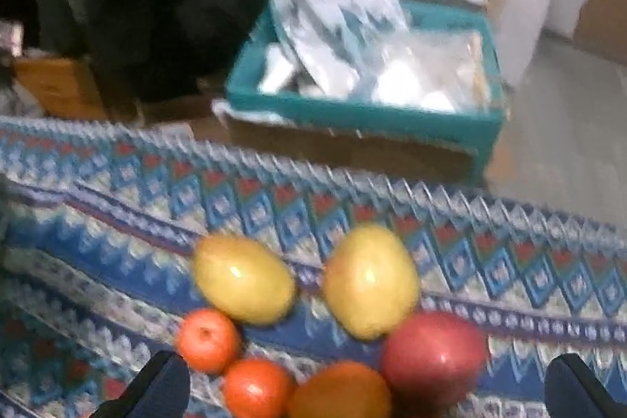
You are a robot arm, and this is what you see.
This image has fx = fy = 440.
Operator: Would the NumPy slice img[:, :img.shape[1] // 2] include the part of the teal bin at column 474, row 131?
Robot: No
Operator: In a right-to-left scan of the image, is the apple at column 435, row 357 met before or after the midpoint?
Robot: Before
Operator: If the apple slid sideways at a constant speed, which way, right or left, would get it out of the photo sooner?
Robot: Right
